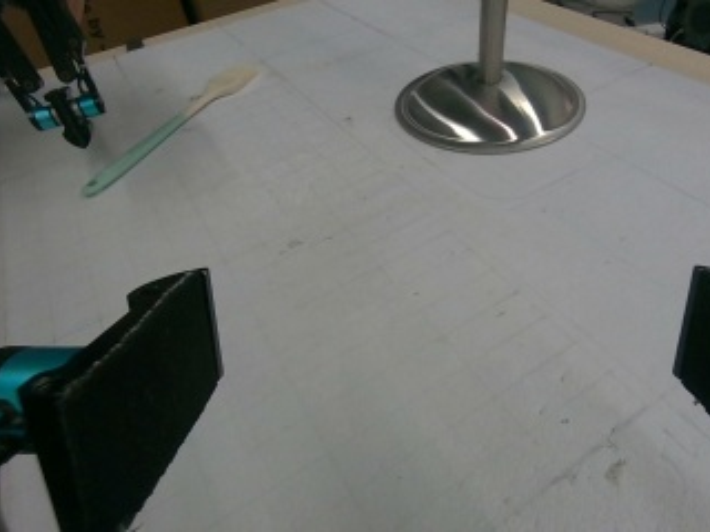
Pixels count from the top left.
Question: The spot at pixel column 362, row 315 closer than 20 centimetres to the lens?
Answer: no

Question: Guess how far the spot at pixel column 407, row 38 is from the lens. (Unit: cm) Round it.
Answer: ~49 centimetres

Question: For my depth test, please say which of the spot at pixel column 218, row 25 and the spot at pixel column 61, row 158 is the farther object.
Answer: the spot at pixel column 218, row 25

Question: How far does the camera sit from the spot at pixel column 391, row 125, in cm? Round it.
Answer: ~37 centimetres

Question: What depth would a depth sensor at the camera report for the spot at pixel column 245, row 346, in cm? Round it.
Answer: ~24 centimetres

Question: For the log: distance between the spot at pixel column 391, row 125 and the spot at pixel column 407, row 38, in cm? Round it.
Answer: ~17 centimetres

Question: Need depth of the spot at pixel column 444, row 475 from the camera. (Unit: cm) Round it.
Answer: ~18 centimetres

